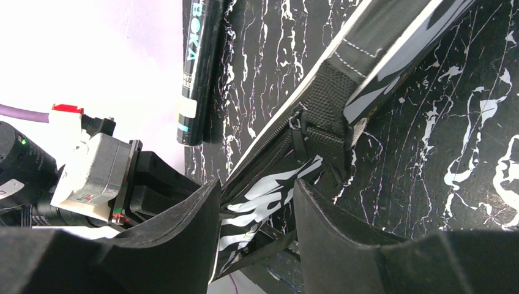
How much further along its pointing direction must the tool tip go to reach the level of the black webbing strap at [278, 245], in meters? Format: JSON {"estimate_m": 0.10}
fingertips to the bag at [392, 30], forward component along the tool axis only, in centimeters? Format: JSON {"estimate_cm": 1}
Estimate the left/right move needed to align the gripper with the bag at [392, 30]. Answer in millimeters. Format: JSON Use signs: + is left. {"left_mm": -48}
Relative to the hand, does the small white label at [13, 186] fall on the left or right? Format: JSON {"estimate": "left"}
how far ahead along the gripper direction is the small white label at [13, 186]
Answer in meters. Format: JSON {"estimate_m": 0.03}
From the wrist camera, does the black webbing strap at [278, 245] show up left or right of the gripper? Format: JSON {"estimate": "right"}
